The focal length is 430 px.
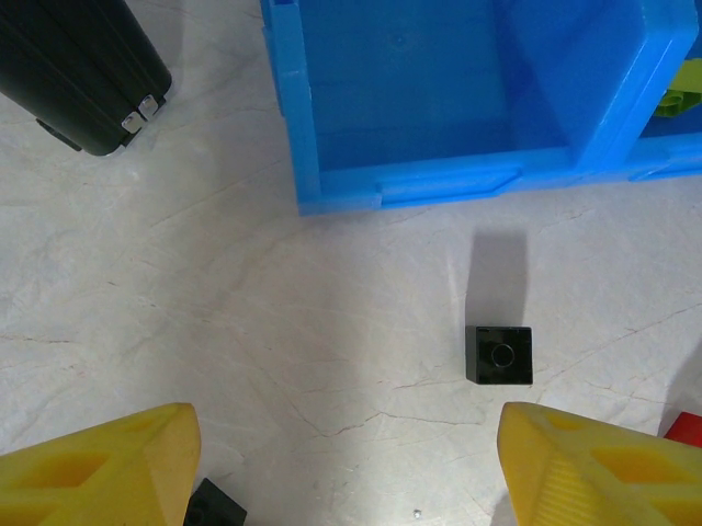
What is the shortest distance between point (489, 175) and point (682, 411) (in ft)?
0.64

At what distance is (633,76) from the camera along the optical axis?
0.18m

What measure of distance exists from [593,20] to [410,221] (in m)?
0.13

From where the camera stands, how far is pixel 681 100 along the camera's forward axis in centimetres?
25.4

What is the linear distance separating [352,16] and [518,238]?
0.581 ft

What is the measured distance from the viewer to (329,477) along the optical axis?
246 mm

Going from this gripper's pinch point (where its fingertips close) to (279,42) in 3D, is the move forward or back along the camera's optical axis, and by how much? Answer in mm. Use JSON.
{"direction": "forward", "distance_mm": 63}

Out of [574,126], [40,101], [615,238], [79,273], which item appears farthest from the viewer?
[615,238]

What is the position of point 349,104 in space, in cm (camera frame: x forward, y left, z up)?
(26.9, -0.3, 10.0)

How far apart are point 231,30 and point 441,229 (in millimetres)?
184

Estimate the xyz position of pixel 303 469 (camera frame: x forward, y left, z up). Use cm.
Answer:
(24.5, 2.4, -11.8)

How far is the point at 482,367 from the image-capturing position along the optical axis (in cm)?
23.5

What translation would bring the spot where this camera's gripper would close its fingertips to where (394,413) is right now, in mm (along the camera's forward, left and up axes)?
(159, -28, -52)

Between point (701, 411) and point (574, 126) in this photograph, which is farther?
point (701, 411)

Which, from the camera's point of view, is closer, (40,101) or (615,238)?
(40,101)

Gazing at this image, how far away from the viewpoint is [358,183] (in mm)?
209

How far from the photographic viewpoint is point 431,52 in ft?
0.91

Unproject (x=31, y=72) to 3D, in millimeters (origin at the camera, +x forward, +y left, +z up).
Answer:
(165, 122, 74)

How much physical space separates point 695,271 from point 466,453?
0.19m

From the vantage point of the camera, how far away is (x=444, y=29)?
278mm

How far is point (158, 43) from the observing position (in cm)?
26.8

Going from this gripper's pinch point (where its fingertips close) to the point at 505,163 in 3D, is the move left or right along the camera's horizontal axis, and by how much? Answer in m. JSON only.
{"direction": "right", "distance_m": 0.079}

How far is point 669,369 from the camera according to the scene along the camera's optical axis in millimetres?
265

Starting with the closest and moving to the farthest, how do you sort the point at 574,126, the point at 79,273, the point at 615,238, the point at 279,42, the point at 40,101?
the point at 279,42, the point at 40,101, the point at 574,126, the point at 79,273, the point at 615,238

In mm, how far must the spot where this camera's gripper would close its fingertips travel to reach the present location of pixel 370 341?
164

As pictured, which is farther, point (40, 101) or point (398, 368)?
point (398, 368)

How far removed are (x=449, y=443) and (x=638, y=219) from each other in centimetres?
18.7
